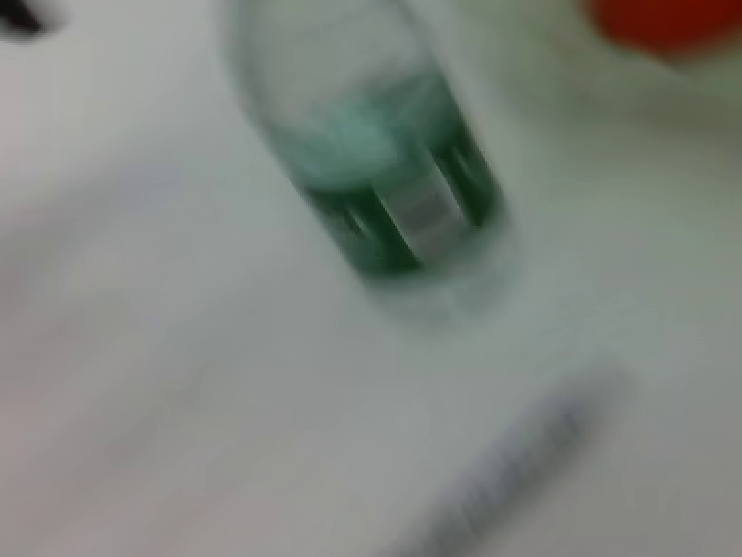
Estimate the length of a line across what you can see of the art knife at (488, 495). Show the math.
True size ≈ 1.9 cm
Endpoints: (468, 474), (510, 518)
Apparent size = √((510 − 468)² + (518 − 474)²) = 61 px
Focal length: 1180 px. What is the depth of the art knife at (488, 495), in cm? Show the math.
Distance = focal length × true size ÷ apparent size = 1180 × 1.9 ÷ 61 = 36.8 cm
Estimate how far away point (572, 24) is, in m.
0.491
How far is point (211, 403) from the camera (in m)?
0.407
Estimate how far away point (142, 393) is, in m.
0.421
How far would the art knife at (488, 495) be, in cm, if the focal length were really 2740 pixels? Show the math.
Distance = focal length × true size ÷ apparent size = 2740 × 1.9 ÷ 61 = 85.3 cm
